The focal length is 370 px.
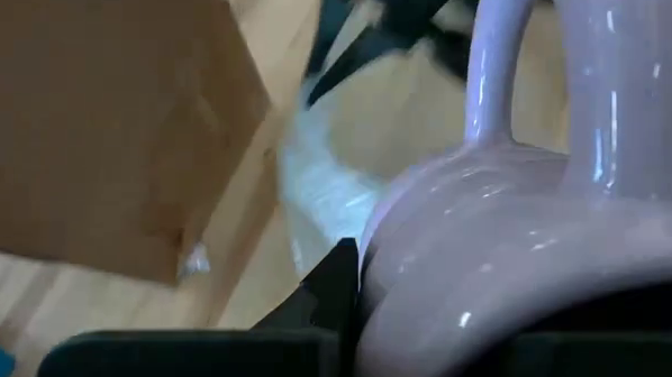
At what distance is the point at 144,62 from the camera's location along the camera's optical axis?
0.277m

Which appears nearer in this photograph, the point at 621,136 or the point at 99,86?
the point at 621,136

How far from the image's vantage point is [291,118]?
0.489m

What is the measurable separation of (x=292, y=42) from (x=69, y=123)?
364mm

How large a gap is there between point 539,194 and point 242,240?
396mm

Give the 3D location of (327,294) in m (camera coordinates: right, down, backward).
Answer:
(-0.002, 0.020, -0.070)

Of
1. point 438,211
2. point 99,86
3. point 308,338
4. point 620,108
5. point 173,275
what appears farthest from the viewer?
point 173,275

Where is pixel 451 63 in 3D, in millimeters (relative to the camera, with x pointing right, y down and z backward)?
(82, -90, -259)

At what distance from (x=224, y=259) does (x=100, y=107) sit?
219 millimetres

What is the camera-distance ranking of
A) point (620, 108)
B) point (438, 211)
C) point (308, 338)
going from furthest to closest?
point (438, 211)
point (620, 108)
point (308, 338)

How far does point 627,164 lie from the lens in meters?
0.056

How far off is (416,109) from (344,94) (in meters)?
0.099

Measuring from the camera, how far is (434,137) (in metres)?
0.464

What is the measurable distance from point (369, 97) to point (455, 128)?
121mm

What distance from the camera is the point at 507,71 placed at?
0.313ft

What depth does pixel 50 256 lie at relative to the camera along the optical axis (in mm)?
249

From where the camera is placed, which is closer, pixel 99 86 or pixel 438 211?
pixel 438 211

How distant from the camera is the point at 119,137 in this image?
277 millimetres

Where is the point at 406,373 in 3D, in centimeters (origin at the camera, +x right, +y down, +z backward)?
(1.1, 3.0, -5.8)

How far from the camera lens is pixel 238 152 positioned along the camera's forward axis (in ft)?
1.501

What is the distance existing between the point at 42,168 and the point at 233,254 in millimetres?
223

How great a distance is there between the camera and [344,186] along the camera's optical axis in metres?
0.446

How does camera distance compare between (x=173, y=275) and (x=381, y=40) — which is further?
(x=173, y=275)
